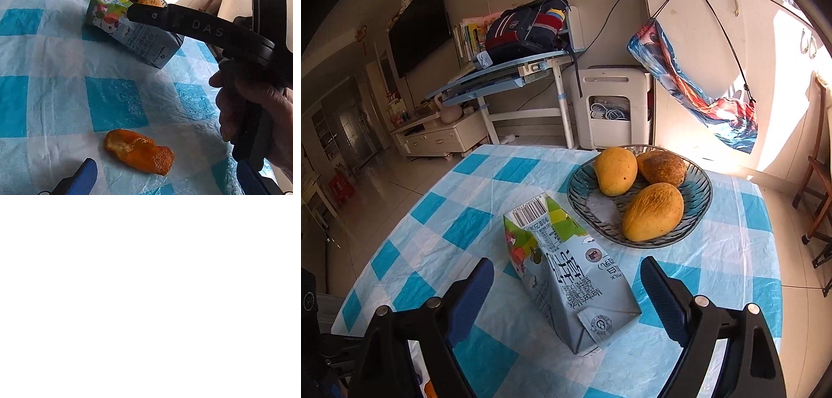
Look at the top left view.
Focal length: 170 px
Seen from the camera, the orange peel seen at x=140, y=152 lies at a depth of 12 cm.
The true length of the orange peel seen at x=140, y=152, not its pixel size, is 6 cm.
